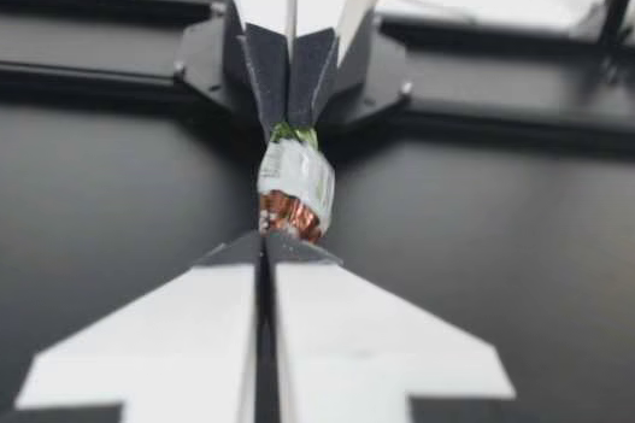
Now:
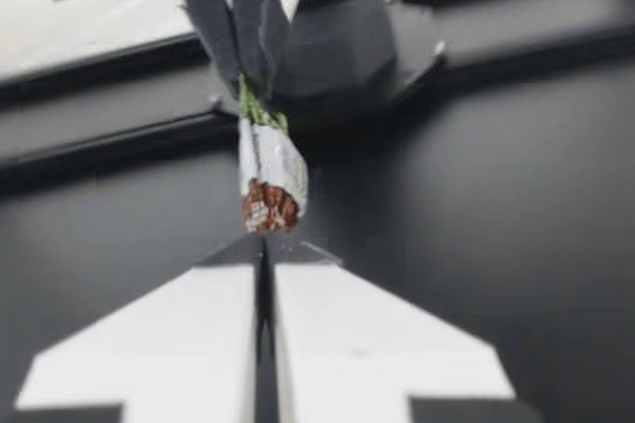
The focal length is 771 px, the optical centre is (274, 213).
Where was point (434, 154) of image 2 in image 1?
[374, 185]
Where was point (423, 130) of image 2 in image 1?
[370, 159]
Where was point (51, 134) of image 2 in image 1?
out of view
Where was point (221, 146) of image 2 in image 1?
[165, 113]
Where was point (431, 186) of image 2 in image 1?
[365, 213]
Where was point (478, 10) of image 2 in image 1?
[448, 62]
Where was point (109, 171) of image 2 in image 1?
[49, 103]
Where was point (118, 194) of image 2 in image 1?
[53, 129]
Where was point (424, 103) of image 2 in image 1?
[377, 133]
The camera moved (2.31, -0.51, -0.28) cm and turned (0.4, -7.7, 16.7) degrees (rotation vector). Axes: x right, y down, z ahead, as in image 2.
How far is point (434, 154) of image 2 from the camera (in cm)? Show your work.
Match in image 1: (374, 185)
Lens distortion: small
With the camera's turn undone = (374, 185) rotated by (-0.4, 7.7, -16.7) degrees = (468, 146)
Parallax in x = 468 - 434 = 34 px
Pixels from centre = 468 - 274 = 194 px
Depth = (focal length * move right - pixels from centre * move ahead) / parallax = (771 * 2.31 - 194 * (-0.28)) / 34 = (1781.01 - (-54.32)) / 34 = 1835.33 / 34 = 54.0 cm
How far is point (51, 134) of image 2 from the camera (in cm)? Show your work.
Match in image 1: out of view, so can't triangulate
Depth by eye ≈ 71.3 cm
